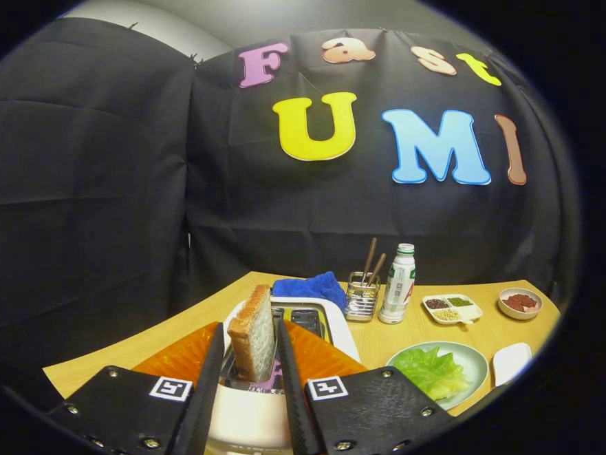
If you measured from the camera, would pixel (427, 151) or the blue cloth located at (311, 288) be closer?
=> Between pixel (427, 151) and the blue cloth located at (311, 288), the one closer to the camera is the blue cloth located at (311, 288).
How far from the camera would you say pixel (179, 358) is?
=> The distance from the camera to pixel (179, 358) comes out to 0.077 m.
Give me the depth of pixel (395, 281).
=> In camera coordinates, pixel (395, 281) has a depth of 0.438 m.
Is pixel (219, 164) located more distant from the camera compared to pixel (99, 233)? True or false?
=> true
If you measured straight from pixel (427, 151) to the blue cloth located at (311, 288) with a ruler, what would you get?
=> Pixel (427, 151) and the blue cloth located at (311, 288) sit about 0.595 m from each other.
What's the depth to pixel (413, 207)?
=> From the viewpoint of this photo, pixel (413, 207) is 0.648 m away.
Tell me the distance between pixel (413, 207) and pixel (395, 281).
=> The 3D distance between pixel (413, 207) and pixel (395, 281) comes to 0.326 m.
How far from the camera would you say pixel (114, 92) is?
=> Relative to the camera, pixel (114, 92) sits at a depth of 0.452 m.
